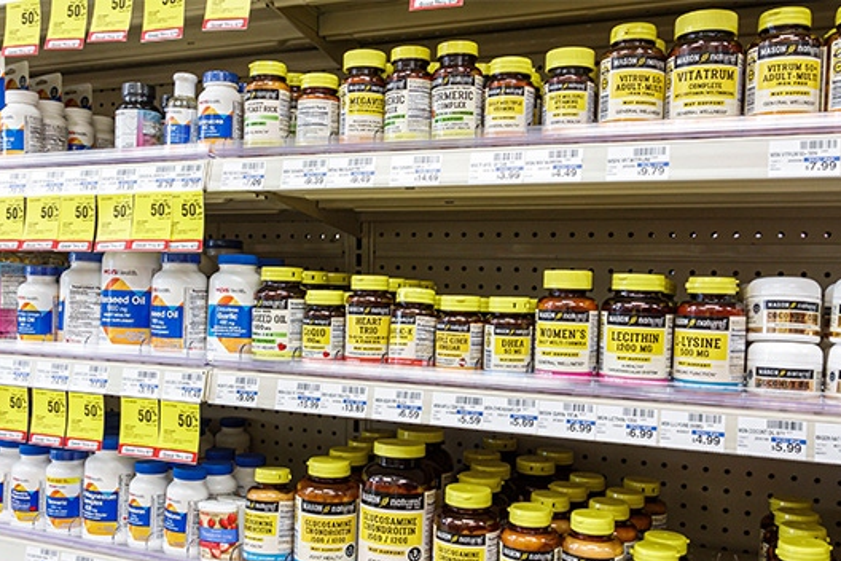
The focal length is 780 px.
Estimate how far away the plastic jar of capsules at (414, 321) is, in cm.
126.7
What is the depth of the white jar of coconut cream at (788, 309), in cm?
107.1
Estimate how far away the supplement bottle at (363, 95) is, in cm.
127.1
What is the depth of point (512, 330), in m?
1.218
